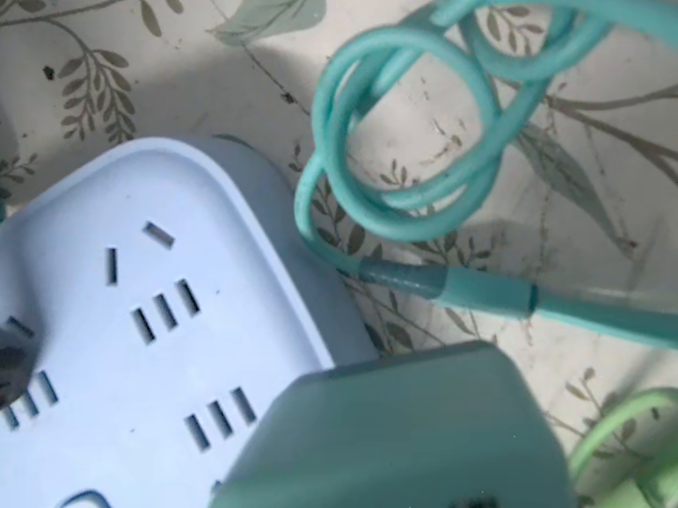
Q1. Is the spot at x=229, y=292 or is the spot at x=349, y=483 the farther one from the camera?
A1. Farther: the spot at x=229, y=292

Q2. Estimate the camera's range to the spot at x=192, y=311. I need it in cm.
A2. Somewhere near 14 cm.

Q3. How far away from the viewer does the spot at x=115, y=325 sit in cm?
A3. Roughly 14 cm from the viewpoint.

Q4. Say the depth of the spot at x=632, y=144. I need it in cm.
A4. It's about 13 cm away.

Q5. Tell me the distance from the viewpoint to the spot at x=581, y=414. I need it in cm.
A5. Estimated at 14 cm.

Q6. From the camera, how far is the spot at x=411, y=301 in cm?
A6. 15 cm, roughly.

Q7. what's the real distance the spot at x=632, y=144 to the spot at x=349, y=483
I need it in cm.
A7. ~10 cm

